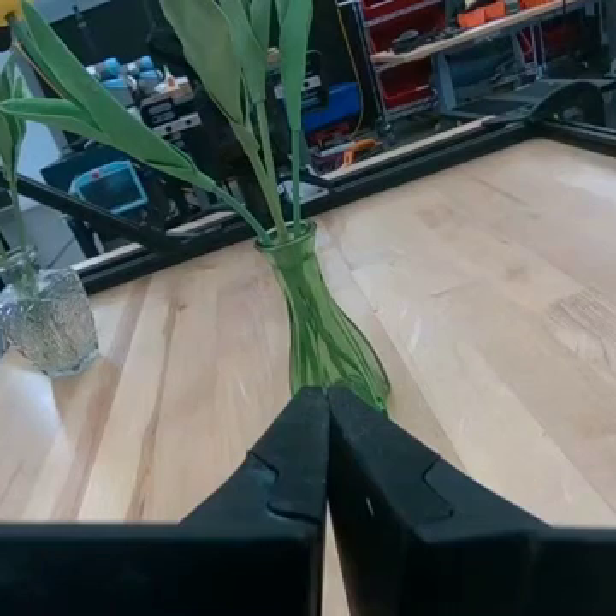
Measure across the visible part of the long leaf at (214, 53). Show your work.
Physical size: about 2.1 cm
Endpoints: (192, 66), (233, 44)
Apparent size = sqrt((233 - 192)^2 + (66 - 44)^2) = 47 px
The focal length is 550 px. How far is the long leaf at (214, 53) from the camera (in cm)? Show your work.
Distance from the camera = focal length * physical size / apparent size = 550 * 2.1 / 47 = 24.6 cm
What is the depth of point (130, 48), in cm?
411.2
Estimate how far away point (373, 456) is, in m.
0.074
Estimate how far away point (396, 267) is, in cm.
51.3
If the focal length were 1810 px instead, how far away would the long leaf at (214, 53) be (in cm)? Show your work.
Distance from the camera = focal length * physical size / apparent size = 1810 * 2.1 / 47 = 80.9 cm
